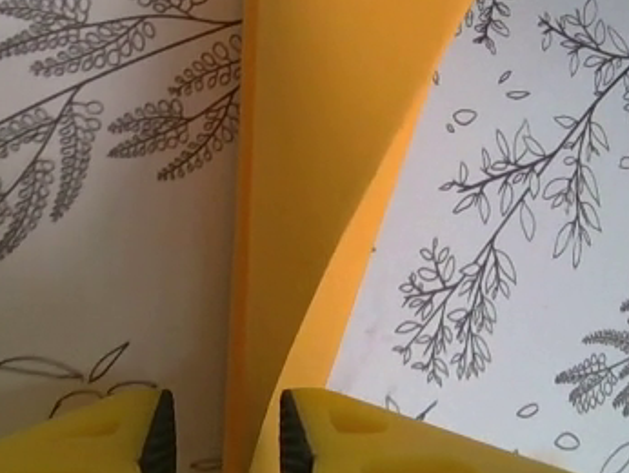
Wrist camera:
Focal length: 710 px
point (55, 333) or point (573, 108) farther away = point (573, 108)
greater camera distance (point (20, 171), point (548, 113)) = point (548, 113)
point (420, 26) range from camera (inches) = 3
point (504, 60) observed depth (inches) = 5
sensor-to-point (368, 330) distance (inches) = 5
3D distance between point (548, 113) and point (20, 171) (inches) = 4
